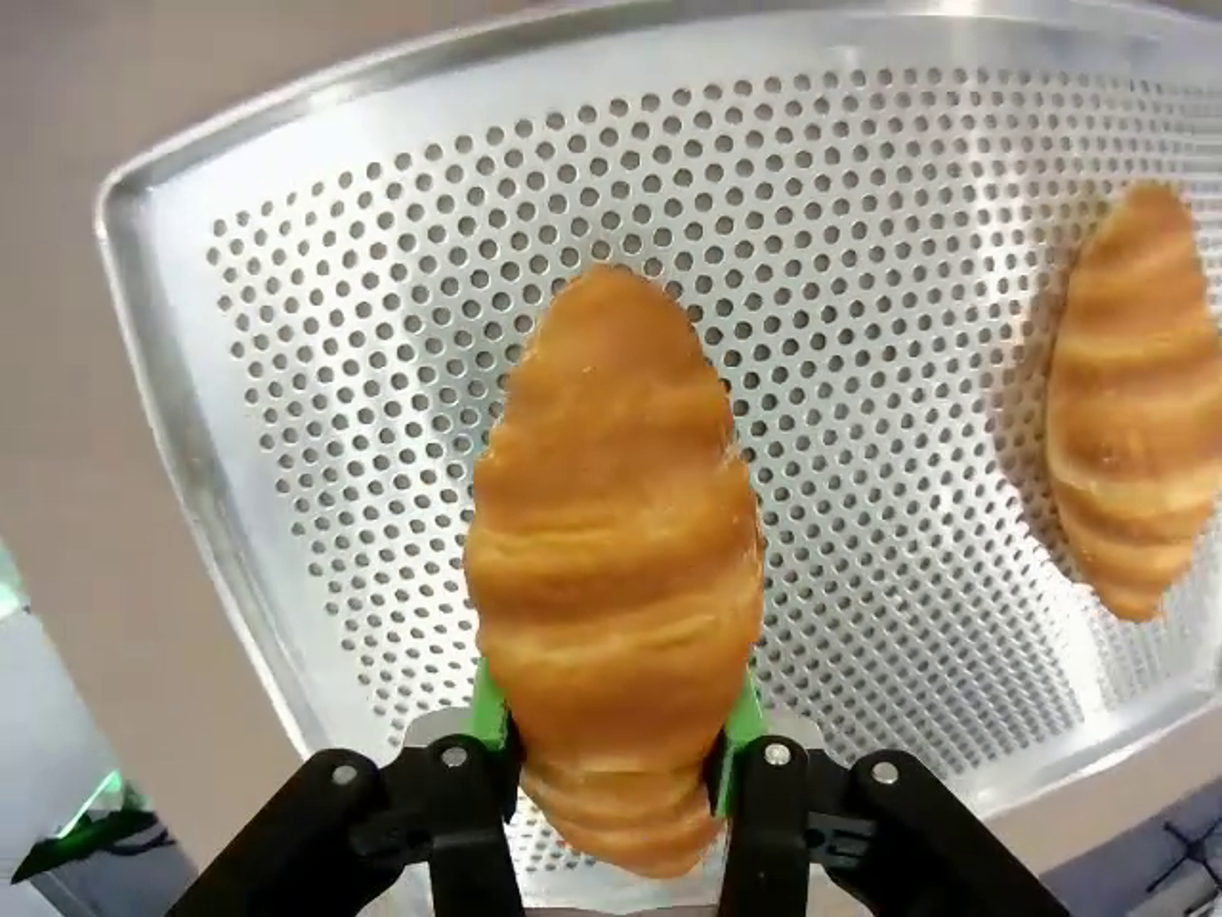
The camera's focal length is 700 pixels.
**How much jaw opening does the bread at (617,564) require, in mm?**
49mm

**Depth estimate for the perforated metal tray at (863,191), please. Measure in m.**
0.167m

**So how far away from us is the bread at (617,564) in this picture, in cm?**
10.5cm

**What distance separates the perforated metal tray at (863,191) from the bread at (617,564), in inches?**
5.0in

